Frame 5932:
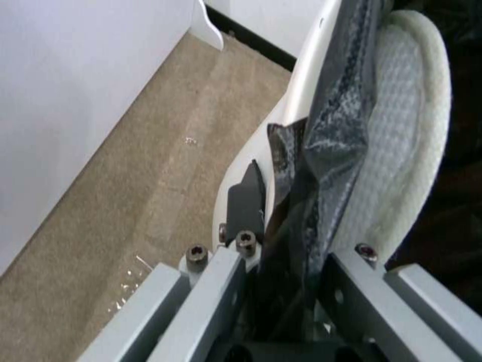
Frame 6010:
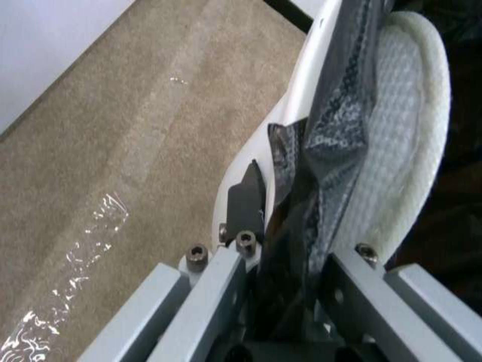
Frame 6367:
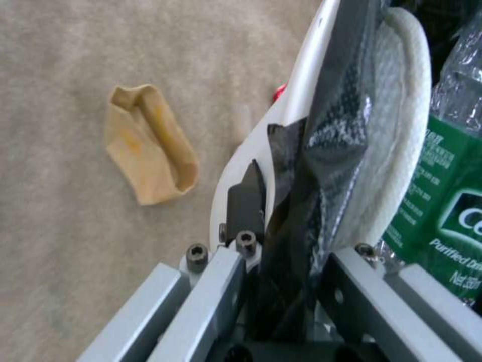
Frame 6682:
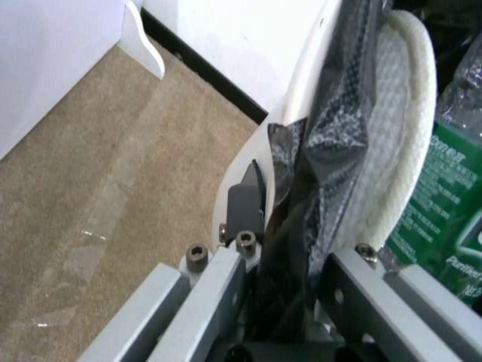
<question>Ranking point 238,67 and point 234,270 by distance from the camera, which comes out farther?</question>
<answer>point 238,67</answer>
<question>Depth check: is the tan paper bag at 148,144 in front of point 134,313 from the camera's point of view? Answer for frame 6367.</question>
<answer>no</answer>
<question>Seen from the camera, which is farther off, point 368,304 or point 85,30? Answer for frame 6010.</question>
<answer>point 85,30</answer>
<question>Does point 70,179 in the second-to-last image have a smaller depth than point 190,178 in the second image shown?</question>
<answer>yes</answer>
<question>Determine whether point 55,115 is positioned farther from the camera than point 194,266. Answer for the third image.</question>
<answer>yes</answer>
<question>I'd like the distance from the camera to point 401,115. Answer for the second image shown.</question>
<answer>10.4 cm</answer>
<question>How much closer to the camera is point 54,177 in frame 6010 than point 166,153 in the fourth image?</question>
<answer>21.6 cm</answer>
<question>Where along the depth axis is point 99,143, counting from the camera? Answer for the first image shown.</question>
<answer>53.9 cm</answer>
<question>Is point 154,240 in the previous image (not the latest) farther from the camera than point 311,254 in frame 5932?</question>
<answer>yes</answer>
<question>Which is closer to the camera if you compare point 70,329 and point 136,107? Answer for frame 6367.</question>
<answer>point 70,329</answer>
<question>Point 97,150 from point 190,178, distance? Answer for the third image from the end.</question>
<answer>17.6 cm</answer>
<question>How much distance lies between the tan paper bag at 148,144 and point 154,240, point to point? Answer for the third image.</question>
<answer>13.7 cm</answer>
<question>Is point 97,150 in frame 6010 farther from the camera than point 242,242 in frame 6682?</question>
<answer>yes</answer>
